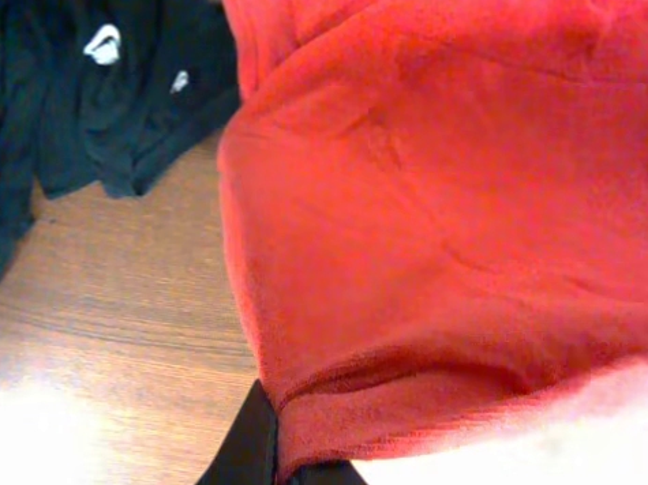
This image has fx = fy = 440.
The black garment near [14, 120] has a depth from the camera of 32.4cm.
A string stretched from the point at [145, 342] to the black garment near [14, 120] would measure 20.6cm.
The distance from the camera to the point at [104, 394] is 36.7cm.
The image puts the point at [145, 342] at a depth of 36.8cm.
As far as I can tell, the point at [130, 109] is 33.1cm from the camera.
